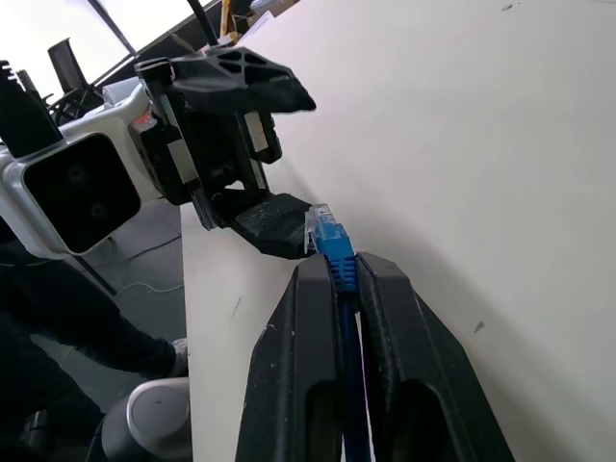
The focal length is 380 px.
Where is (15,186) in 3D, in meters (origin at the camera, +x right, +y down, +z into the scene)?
(-0.107, -0.017, 0.139)

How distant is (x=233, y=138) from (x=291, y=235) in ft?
0.19

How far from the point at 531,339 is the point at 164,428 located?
0.36 m

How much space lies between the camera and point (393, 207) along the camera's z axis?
22.7 centimetres

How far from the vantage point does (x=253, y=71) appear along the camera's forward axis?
0.12m

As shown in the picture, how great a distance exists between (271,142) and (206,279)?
0.460ft

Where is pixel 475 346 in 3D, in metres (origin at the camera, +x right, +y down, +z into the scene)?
(0.072, 0.047, 0.156)

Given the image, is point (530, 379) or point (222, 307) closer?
point (530, 379)

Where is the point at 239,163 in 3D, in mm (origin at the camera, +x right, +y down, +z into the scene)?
(-29, -32, 175)

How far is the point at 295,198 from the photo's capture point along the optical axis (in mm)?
169

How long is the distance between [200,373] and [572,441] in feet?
0.58

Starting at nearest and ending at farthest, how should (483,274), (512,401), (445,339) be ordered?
(445,339) < (512,401) < (483,274)

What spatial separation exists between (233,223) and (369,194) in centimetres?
10.5

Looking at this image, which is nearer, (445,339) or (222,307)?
(445,339)

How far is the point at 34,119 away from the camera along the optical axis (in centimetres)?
14.5

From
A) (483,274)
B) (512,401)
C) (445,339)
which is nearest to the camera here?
(445,339)

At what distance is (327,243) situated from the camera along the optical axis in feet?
0.33

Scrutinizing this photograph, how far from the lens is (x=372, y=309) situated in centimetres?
7.3

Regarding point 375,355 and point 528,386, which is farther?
point 528,386

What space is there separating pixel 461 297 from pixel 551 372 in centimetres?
4.5

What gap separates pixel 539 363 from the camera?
0.14m

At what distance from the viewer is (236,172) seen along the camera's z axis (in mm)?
180

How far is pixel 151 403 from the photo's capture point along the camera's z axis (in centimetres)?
39.7
